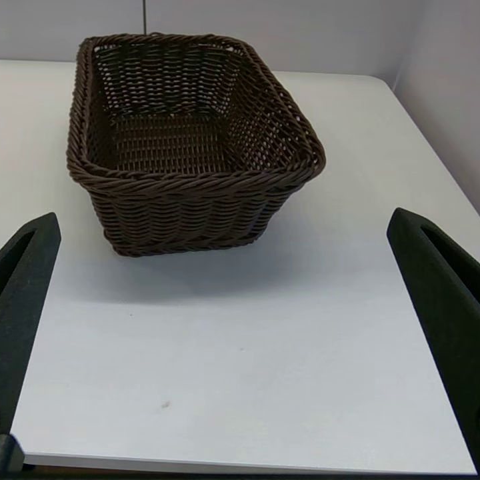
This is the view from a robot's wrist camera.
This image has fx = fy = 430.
* **width (the dark brown basket near x=196, y=147):** 198 millimetres.
